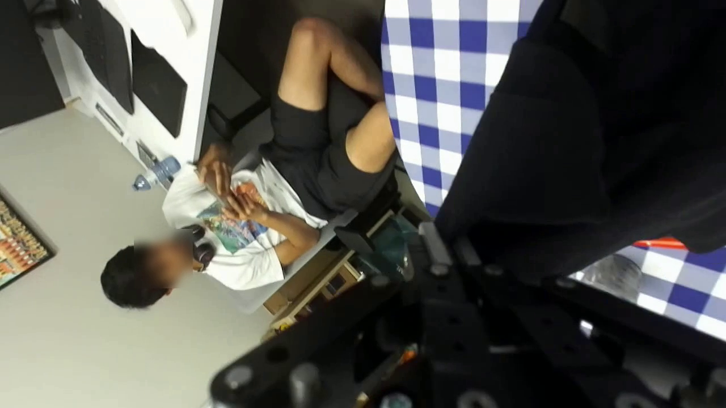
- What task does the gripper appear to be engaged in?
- Handling a dark piece of fabric
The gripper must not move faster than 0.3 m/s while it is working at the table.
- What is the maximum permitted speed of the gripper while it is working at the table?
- 0.3 m/s
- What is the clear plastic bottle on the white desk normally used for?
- It is normally used for holding drinking water.
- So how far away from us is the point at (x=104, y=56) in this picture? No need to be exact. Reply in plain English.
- I'd say 1.5 m.
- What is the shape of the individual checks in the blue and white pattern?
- Roughly square
